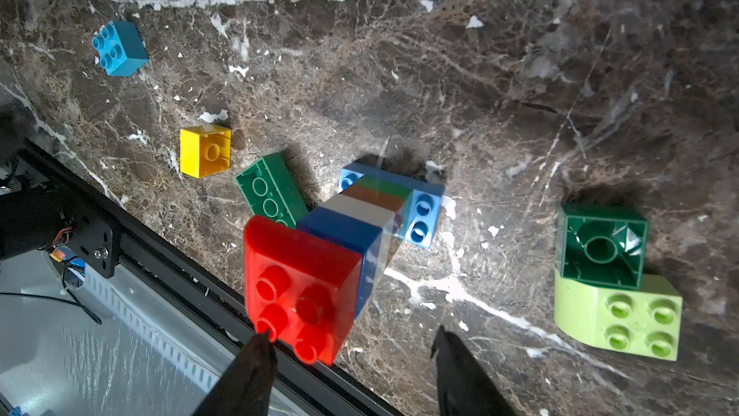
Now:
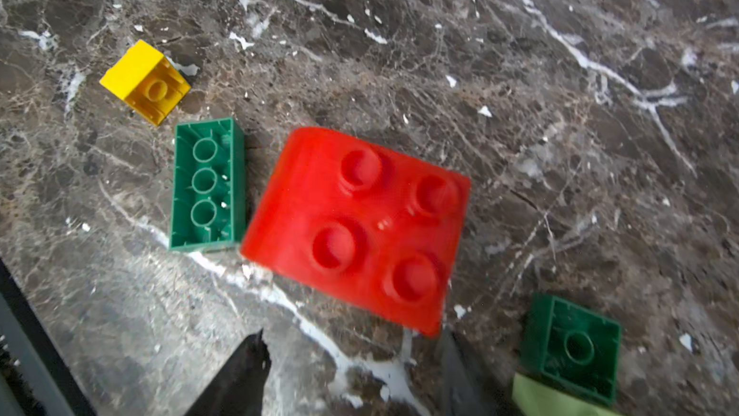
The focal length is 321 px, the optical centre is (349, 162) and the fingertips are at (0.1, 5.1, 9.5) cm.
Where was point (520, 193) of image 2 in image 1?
[534, 102]
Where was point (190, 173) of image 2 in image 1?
[260, 206]
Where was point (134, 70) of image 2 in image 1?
[191, 154]
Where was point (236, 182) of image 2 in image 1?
[289, 201]
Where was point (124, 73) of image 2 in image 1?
[186, 158]
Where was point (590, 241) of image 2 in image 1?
[630, 124]
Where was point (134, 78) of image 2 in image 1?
[195, 160]
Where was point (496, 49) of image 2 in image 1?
out of view
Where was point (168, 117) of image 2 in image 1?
[232, 158]
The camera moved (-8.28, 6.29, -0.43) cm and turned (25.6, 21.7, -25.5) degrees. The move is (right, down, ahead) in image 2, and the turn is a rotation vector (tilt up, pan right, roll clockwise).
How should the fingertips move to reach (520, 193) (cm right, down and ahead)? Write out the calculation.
Same point in image 1: (534, 102)
Lens distortion: small
Without the rotation = (534, 102) rotated by (-25.6, -21.7, 25.5) degrees = (380, 299)
Disparity in x = 380 - 520 = -140 px
Pixels from centre = 380 - 349 = 31 px
Depth = (focal length * move right - pixels from centre * move ahead) / disparity = (321 * (-8.28) - 31 * (-0.43)) / (-140) = (-2657.88 - (-13.33)) / (-140) = -2644.55 / (-140) = 18.9 cm
Right of the camera = (x - centre x) * depth / focal length = (520 - 349) * 18.9 / 321 = 10.1 cm
Down from the camera = (y - centre y) * depth / focal length = (193 - 162) * 18.9 / 321 = 1.8 cm
From the fingertips = (right, down, depth) - fingertips = (10.1, 1.8, 18.9) - (0.1, 5.1, 9.5) = (10.0, -3.3, 9.4) cm
Would closing now pinch that exact spot? no
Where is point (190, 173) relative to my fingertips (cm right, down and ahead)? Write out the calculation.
Same point in image 1: (260, 206)
Lens distortion: small
Without the rotation = (260, 206) rotated by (-25.6, -21.7, 25.5) degrees = (20, 301)
Disparity in x = 20 - 190 = -170 px
Pixels from centre = 20 - 349 = -329 px
Depth = (focal length * move right - pixels from centre * move ahead) / disparity = (321 * (-8.28) - (-329) * (-0.43)) / (-170) = (-2657.88 - 141.47) / (-170) = -2799.35 / (-170) = 16.5 cm
Right of the camera = (x - centre x) * depth / focal length = (190 - 349) * 16.5 / 321 = -8.2 cm
Down from the camera = (y - centre y) * depth / focal length = (173 - 162) * 16.5 / 321 = 0.6 cm
From the fingertips = (right, down, depth) - fingertips = (-8.2, 0.6, 16.5) - (0.1, 5.1, 9.5) = (-8.3, -4.5, 7.0) cm
Would closing now pinch that exact spot? no
